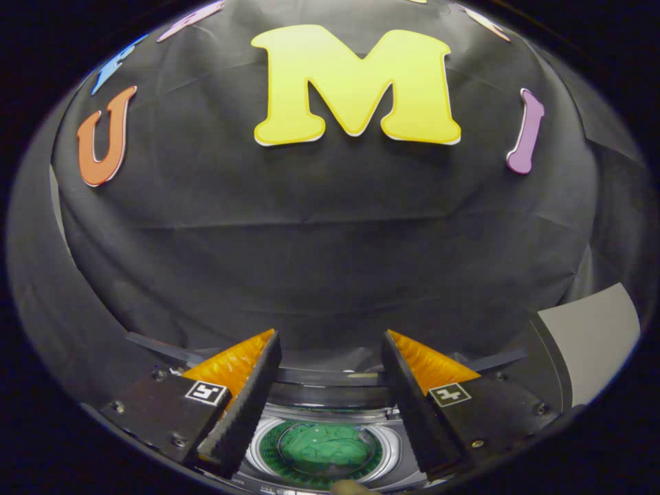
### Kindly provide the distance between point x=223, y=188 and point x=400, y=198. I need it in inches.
~13.6 inches

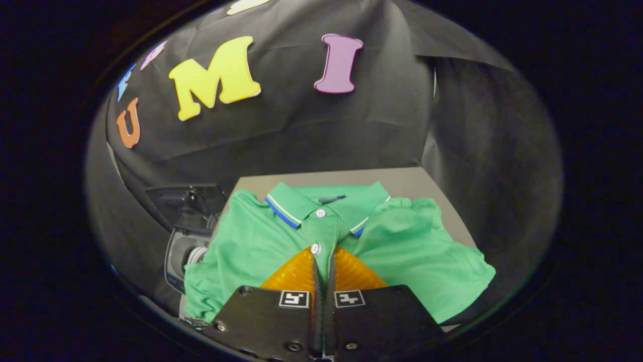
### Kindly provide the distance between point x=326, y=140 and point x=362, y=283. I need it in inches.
~23.0 inches

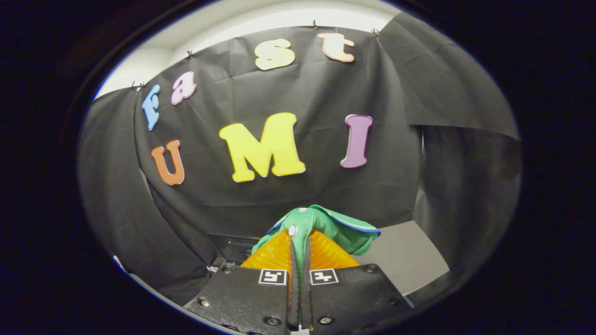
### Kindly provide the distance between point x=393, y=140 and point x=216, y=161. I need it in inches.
~34.6 inches

